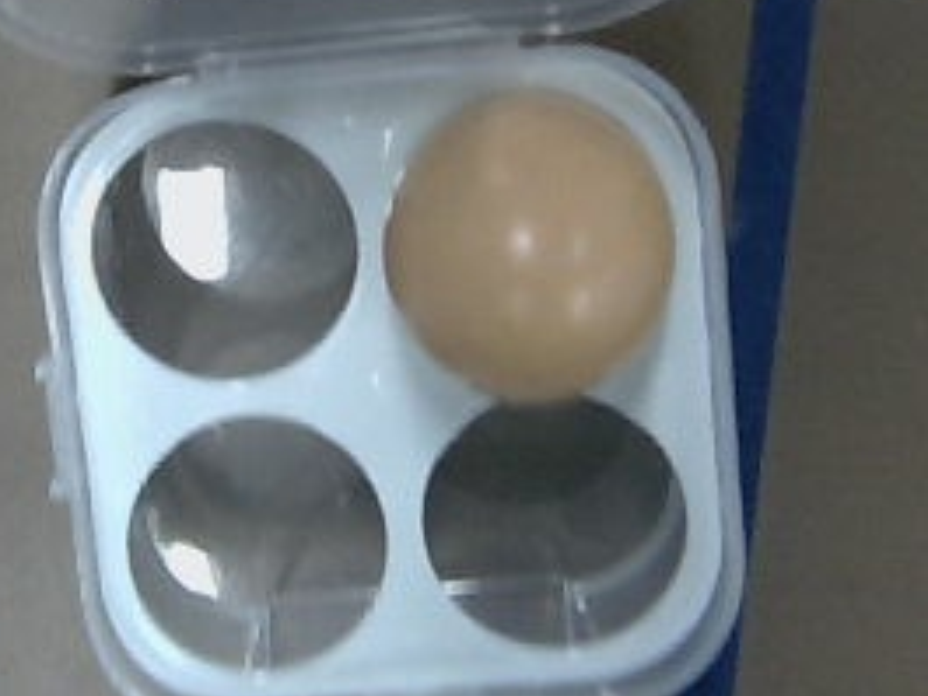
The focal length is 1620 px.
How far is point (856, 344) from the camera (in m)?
0.28
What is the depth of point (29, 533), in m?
0.29
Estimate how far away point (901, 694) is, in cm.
28.6
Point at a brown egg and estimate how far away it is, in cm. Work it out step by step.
Position in the image: (530, 229)
Edge pixels: (437, 134), (626, 355)
Apparent span = sqrt((626 - 437)^2 + (355 - 134)^2) = 291 px
Physical span: about 4.1 cm
Depth = focal length * physical span / apparent span = 1620 * 4.1 / 291 = 22.8 cm
